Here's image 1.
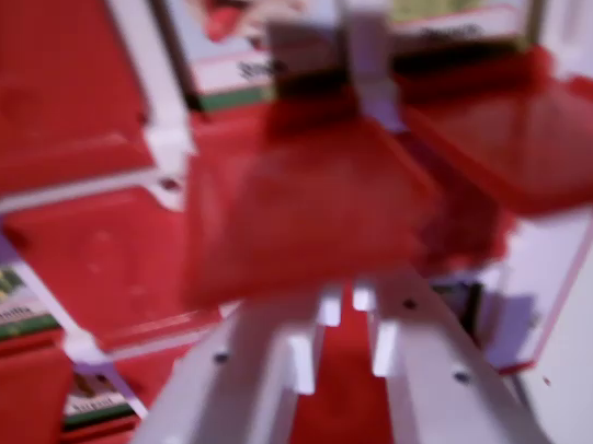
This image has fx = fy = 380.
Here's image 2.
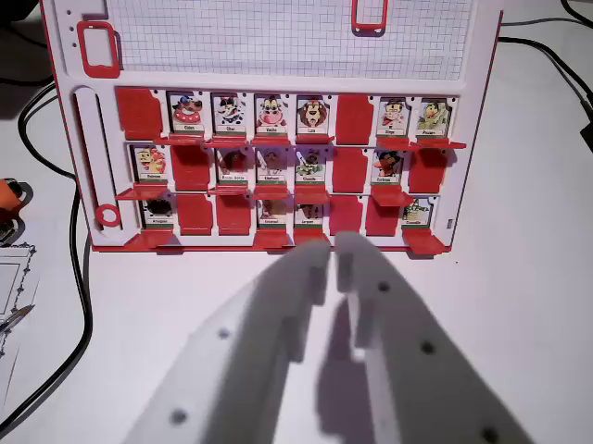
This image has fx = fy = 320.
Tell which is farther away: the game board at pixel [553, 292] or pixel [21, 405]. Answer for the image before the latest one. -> the game board at pixel [553, 292]
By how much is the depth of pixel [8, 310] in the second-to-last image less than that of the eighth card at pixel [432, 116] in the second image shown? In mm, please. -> 170 mm
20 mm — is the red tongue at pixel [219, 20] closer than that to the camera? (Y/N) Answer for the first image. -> N
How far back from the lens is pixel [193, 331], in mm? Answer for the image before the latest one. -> approximately 82 mm
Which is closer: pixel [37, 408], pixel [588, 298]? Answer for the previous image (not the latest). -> pixel [37, 408]
